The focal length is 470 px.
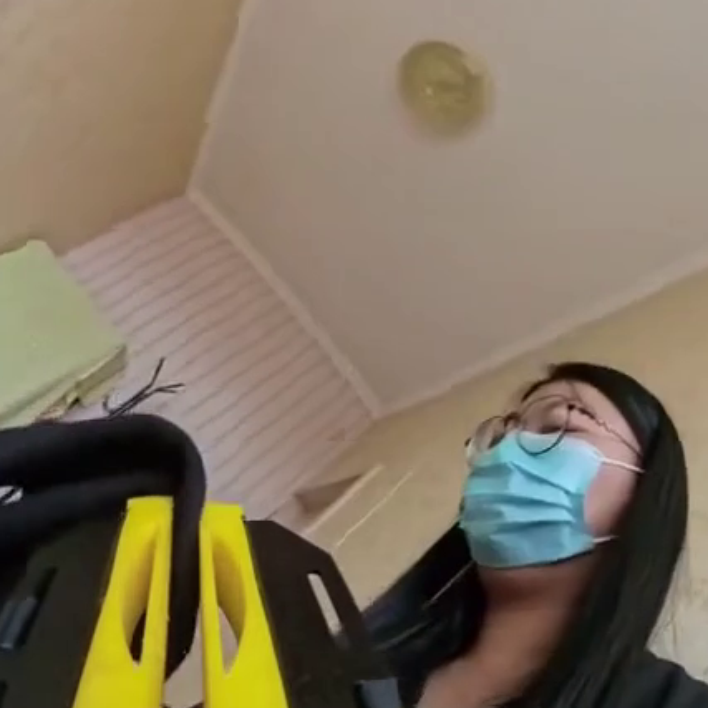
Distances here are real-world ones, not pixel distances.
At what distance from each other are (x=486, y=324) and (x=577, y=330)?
1.666ft

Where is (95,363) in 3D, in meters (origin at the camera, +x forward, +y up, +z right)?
(2.172, 0.007, -1.297)

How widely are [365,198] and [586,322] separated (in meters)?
1.271

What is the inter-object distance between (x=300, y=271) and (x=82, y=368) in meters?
1.621

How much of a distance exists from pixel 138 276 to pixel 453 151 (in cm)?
201.9

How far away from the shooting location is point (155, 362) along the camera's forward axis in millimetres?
2710

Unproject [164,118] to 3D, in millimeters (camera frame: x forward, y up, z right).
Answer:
(2540, 1451, -968)

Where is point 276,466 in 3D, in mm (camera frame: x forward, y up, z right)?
(2859, -696, -478)

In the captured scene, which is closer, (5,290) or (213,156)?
(5,290)

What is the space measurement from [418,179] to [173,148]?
1557mm

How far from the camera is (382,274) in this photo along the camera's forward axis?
2.825 metres

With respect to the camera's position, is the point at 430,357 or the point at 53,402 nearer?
the point at 53,402

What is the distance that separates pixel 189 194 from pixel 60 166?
1.320m

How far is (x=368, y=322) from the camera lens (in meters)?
3.073

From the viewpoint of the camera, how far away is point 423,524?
1.319 meters

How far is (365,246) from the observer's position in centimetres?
279.8

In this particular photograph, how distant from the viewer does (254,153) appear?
291.6cm

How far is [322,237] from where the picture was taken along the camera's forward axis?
296.9cm

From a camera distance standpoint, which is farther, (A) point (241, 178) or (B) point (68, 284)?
(A) point (241, 178)

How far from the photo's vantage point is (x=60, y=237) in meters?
2.540

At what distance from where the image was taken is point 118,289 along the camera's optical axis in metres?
2.788
